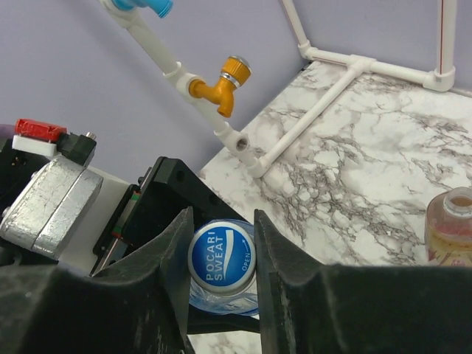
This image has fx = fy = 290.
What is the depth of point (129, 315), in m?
0.061
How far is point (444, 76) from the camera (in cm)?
53.6
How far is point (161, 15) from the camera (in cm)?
28.9
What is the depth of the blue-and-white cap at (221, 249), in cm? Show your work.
Physical size ≈ 3.1 cm
Opposite edges: (221, 220), (221, 296)
Size in pixels = 296 - 220 = 76 px
Distance = focal length · physical size / size in pixels = 290 · 3.1 / 76 = 11.8 cm
